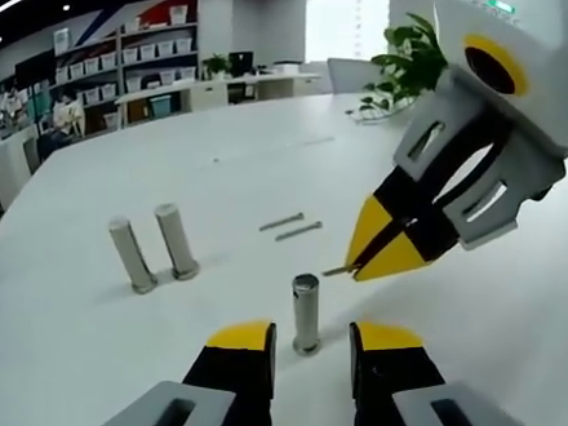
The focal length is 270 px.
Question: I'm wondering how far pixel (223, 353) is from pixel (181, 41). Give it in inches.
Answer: 202.8 in

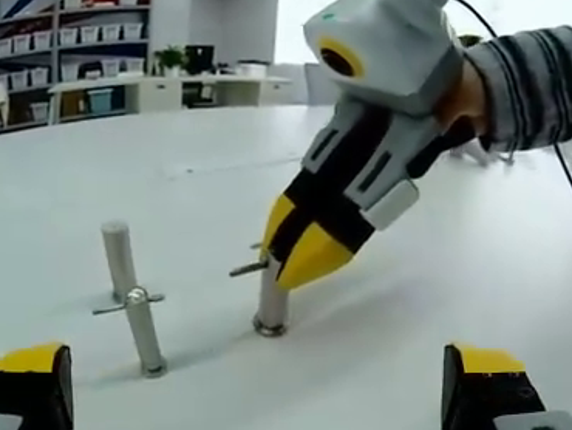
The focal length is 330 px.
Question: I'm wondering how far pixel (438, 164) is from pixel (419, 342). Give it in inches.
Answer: 23.5 in

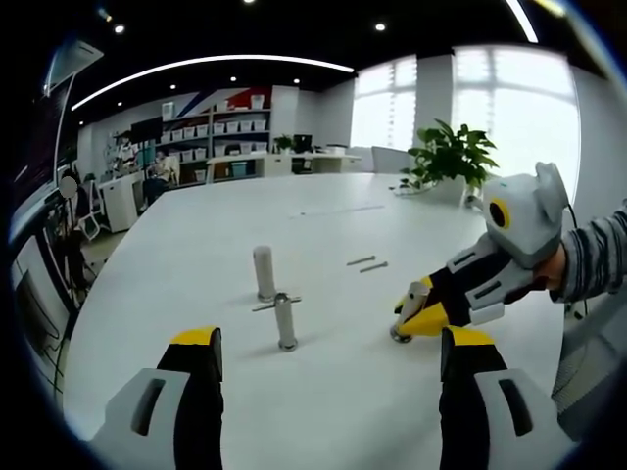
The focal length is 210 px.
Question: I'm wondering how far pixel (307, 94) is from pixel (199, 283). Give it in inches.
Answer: 234.4 in

